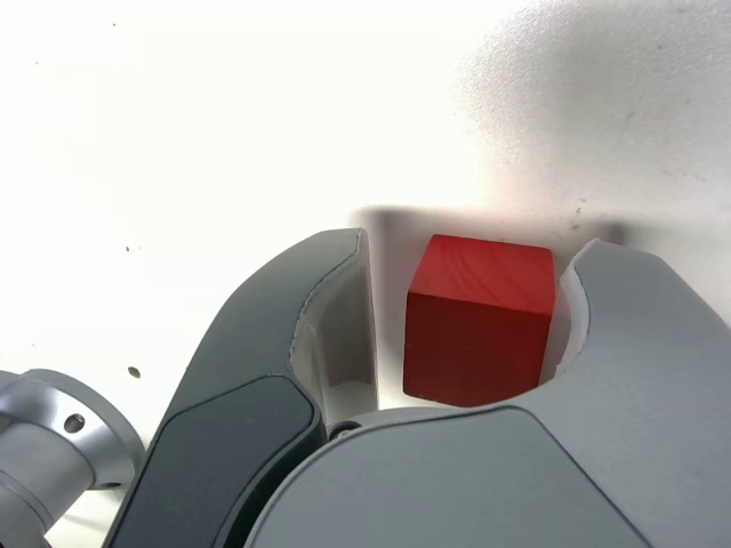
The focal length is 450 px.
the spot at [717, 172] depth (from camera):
121 millimeters
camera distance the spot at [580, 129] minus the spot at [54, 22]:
-35 millimeters
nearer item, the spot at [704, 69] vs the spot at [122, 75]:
the spot at [704, 69]
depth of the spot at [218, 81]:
153 millimeters
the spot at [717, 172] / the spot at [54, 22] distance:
223 millimeters
